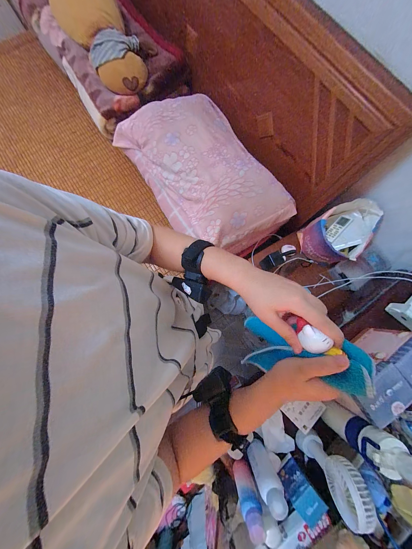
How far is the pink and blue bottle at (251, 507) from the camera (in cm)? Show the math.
Endpoints: (239, 459), (260, 544)
Real span: about 19.7 cm
Span in the image = sqrt((260 - 239)^2 + (544 - 459)^2) = 88 px
Focal length: about 200 px
Distance = focal length * real span / span in the image = 200 * 19.7 / 88 = 44.8 cm
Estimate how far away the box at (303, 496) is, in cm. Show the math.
Endpoints: (282, 463), (321, 519)
Real span: about 16.2 cm
Span in the image = sqrt((321 - 282)^2 + (519 - 463)^2) = 68 px
Distance = focal length * real span / span in the image = 200 * 16.2 / 68 = 47.6 cm
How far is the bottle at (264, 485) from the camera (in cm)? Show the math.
Endpoints: (253, 439), (283, 521)
Real span: about 19.6 cm
Span in the image = sqrt((283 - 253)^2 + (521 - 439)^2) = 87 px
Distance = focal length * real span / span in the image = 200 * 19.6 / 87 = 45.1 cm
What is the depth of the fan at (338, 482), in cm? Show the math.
Endpoints: (311, 430), (374, 533)
Real span: about 26.1 cm
Span in the image = sqrt((374 - 311)^2 + (533 - 430)^2) = 121 px
Distance = focal length * real span / span in the image = 200 * 26.1 / 121 = 43.1 cm
